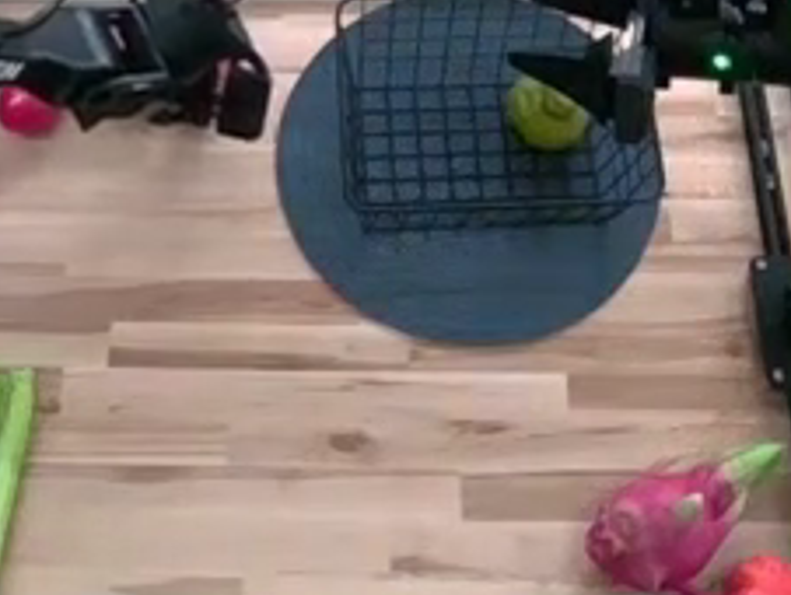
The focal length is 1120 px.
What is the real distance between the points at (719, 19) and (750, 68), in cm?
4.0
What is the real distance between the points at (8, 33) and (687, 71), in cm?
47.5
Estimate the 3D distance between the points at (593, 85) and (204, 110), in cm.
40.4
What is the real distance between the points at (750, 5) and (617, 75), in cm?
11.5
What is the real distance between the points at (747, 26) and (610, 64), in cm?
9.4
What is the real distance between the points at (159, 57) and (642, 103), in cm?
38.4
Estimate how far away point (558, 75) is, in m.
0.74
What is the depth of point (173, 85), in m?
0.96
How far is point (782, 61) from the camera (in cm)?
70.9
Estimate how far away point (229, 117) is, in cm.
100.8
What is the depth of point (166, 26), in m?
0.89
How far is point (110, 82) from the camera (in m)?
0.85
